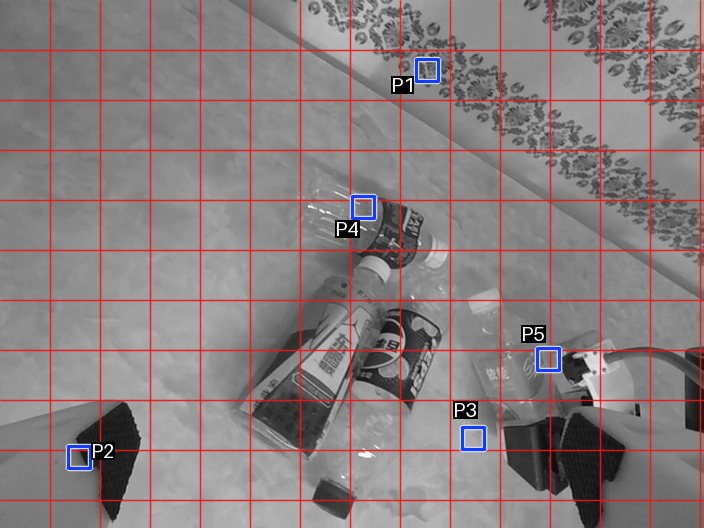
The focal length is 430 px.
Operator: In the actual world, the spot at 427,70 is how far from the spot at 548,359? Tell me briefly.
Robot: Around 371 millimetres.
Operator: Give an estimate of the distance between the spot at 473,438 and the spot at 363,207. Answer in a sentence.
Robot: I'd say 258 millimetres.
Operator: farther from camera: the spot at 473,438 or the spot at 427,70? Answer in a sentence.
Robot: It's the spot at 427,70.
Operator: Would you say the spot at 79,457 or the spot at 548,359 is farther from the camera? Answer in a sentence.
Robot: The spot at 548,359 is further away.
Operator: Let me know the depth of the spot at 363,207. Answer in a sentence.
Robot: The spot at 363,207 sits about 394 millimetres away.
